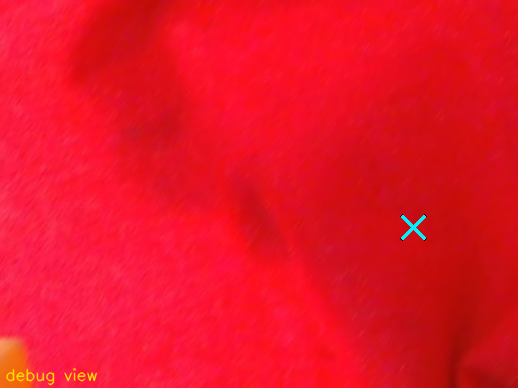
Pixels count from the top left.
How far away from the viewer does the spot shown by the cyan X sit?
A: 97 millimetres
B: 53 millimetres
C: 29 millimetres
A
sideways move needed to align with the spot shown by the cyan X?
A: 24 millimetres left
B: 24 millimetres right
B
